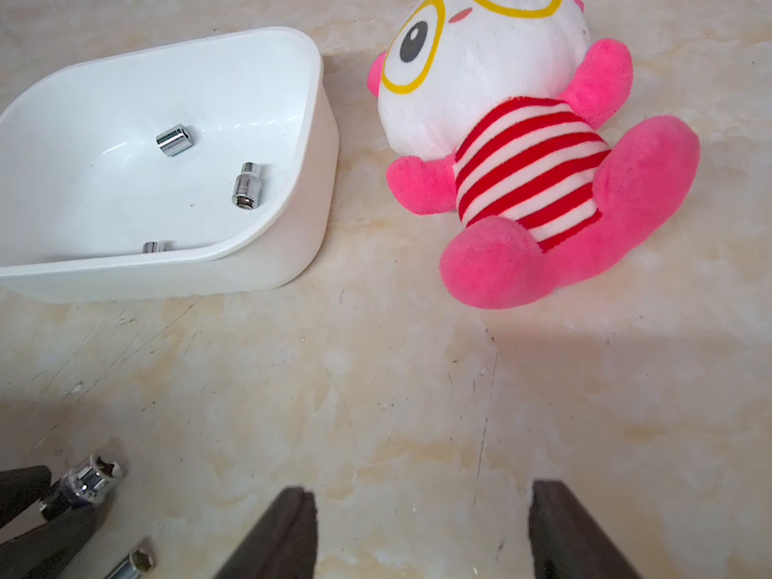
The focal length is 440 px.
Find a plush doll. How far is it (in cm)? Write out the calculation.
Location: (498, 88)
Opposite edges: (414, 12), (613, 265)
Span in pixels = sqrt((613 - 414)^2 + (265 - 12)^2) = 322 px
Real span: about 16.5 cm
Depth = focal length * real span / span in pixels = 440 * 16.5 / 322 = 22.5 cm
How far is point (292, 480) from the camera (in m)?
0.23
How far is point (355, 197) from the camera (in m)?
0.30
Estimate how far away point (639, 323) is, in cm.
22.5
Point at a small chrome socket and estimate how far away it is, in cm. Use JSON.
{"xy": [245, 197], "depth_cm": 30.6}
